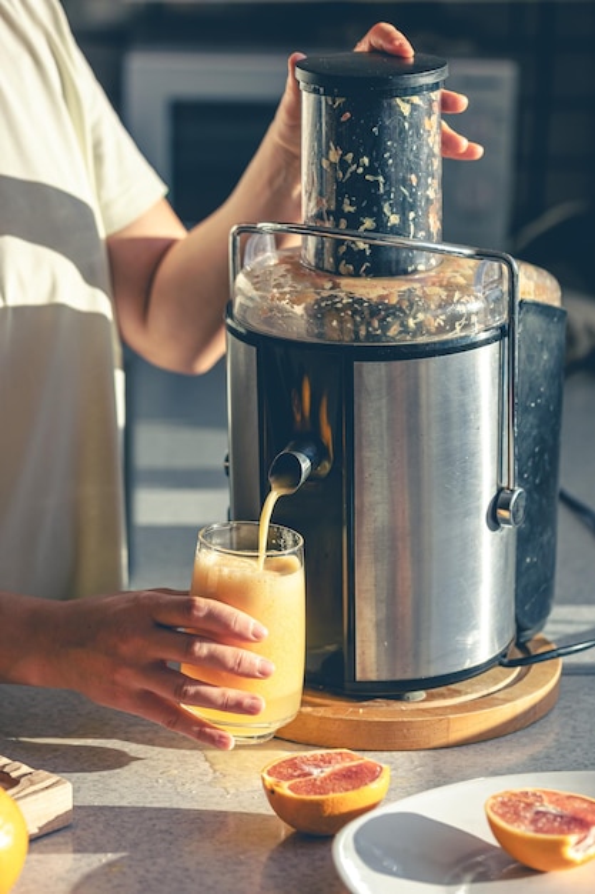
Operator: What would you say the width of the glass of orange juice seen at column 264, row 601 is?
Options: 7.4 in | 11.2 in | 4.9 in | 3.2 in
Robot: 3.2 in
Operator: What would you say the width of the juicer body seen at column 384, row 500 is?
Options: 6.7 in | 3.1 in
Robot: 6.7 in
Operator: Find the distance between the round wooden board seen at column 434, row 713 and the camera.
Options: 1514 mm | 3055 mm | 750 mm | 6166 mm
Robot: 1514 mm
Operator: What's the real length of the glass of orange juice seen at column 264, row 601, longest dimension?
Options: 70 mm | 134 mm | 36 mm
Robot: 134 mm
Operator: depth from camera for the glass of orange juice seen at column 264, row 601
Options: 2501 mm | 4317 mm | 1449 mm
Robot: 1449 mm
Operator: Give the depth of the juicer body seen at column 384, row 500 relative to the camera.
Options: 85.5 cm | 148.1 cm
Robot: 148.1 cm
